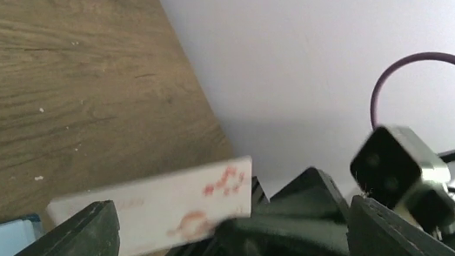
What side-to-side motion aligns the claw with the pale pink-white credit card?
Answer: 27 millimeters left
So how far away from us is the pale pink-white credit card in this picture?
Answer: 157 millimeters
